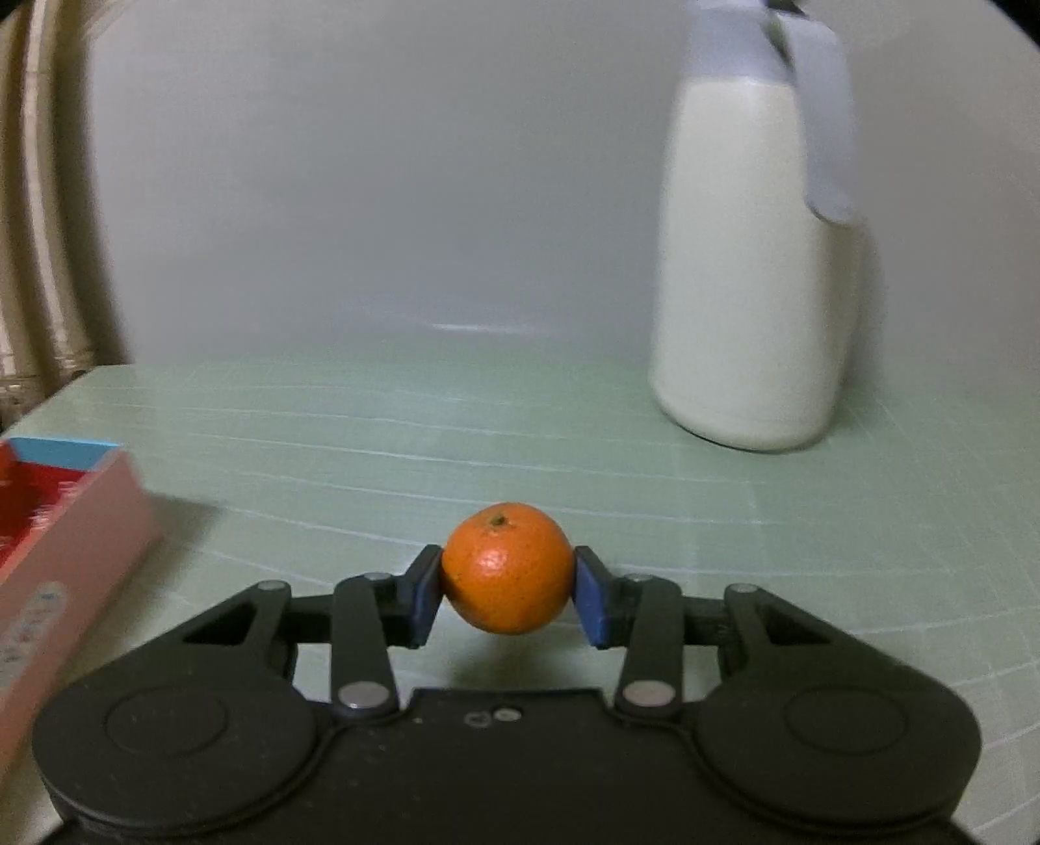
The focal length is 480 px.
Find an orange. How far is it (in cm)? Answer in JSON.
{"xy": [507, 561], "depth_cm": 11.5}
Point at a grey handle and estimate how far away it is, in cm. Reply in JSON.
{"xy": [821, 166], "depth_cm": 14.2}
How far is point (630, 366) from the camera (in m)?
0.37
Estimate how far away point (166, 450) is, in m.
0.29
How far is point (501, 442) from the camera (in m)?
0.28
